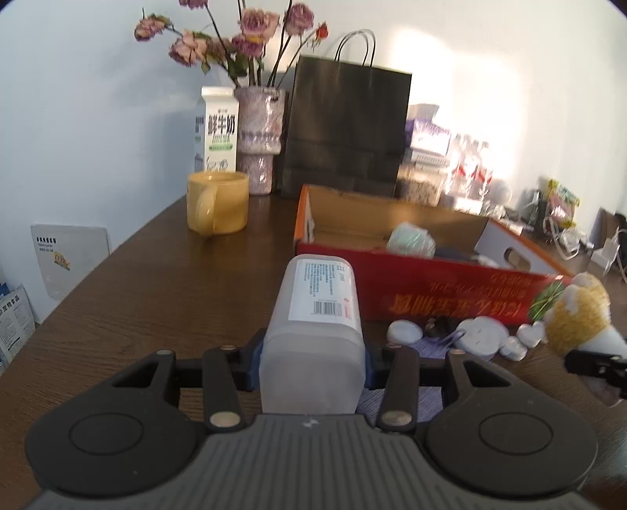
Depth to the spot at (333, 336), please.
102 millimetres
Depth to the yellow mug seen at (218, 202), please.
376 millimetres
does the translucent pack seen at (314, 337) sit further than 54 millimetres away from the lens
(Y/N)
Y
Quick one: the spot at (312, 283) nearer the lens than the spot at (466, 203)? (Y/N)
Y
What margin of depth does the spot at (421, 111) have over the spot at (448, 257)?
235 millimetres
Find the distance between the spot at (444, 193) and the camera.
650 millimetres
